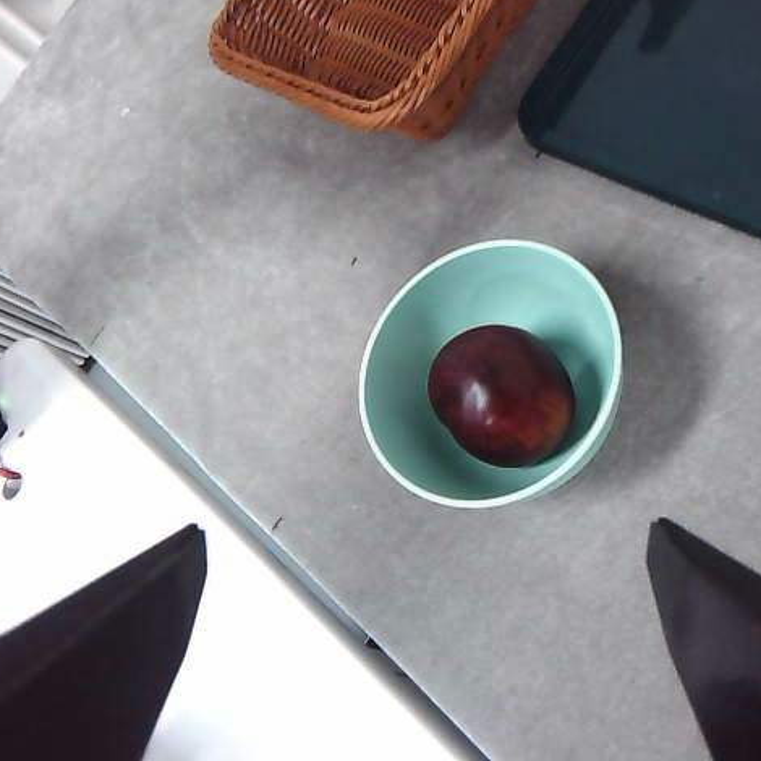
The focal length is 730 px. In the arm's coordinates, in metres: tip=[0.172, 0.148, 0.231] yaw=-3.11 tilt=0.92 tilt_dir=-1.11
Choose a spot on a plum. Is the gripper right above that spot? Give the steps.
Plum: pixel (501, 394)
Spot straight below the gripper: (676, 647)
Error right in the picture ≈ -0.045 m
Error up in the picture ≈ 0.094 m
Picture right, in the arm's axes = (cos(yaw), sin(yaw)) = (cos(-3.11), sin(-3.11)) = (-1.000, -0.032)
Picture up, in the arm's axes = (-sin(yaw), cos(yaw)) = (0.032, -1.000)
Move = error right × picture right + error up × picture up = -0.045 × (-1.000, -0.032) + 0.094 × (0.032, -1.000) = (0.048, -0.093) m
Target = tip + move = (0.172, 0.148) + (0.048, -0.093) = (0.220, 0.055) m
Distance to move = √(0.048² + (-0.093)²) = 0.105 m
Lined up (within 0.02 m)? 0.105 ≥ 0.02, so no
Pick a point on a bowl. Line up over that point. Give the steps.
Bowl: pixel (423, 316)
Spot straight below the gripper: (676, 647)
Error right in the picture ≈ -0.091 m
Error up in the picture ≈ 0.151 m
Picture right, in the arm's axes = (cos(yaw), sin(yaw)) = (cos(-3.11), sin(-3.11)) = (-1.000, -0.032)
Picture up, in the arm's axes = (-sin(yaw), cos(yaw)) = (0.032, -1.000)
Move = error right × picture right + error up × picture up = -0.091 × (-1.000, -0.032) + 0.151 × (0.032, -1.000) = (0.096, -0.148) m
Target = tip + move = (0.172, 0.148) + (0.096, -0.148) = (0.268, 0.000) m
Distance to move = √(0.096² + (-0.148)²) = 0.176 m
Lined up before the move (within 0.02 m)? 0.176 ≥ 0.02, so no
